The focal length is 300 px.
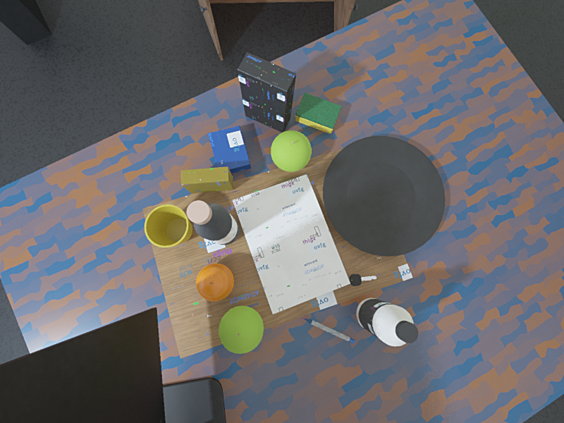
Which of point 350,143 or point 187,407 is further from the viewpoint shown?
point 350,143

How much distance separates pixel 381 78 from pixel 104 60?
1.583m

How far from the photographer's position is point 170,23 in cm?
165.4

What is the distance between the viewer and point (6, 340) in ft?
4.404

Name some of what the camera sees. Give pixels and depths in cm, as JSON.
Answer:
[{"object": "pen", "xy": [330, 330], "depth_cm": 58.3}, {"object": "box", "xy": [266, 92], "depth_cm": 52.9}, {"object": "plate", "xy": [383, 196], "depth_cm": 63.9}, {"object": "bottle", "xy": [387, 321], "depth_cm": 47.1}]

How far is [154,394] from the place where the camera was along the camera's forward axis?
454 mm

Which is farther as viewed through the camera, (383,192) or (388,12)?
(388,12)

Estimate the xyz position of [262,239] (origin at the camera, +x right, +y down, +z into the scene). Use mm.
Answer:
(-40, 57, 608)

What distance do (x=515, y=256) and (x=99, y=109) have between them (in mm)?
1836

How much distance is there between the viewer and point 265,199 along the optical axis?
0.623 m

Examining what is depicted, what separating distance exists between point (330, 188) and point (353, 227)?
0.311 feet

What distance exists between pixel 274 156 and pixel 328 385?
46.2 centimetres

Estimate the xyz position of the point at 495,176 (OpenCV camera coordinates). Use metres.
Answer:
(0.477, -0.078, 0.660)

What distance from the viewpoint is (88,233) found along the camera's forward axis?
60.7 cm

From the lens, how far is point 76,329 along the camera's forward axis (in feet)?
1.885

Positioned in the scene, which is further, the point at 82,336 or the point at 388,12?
the point at 388,12

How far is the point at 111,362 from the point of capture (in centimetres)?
35.6

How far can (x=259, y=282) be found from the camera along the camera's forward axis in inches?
23.70
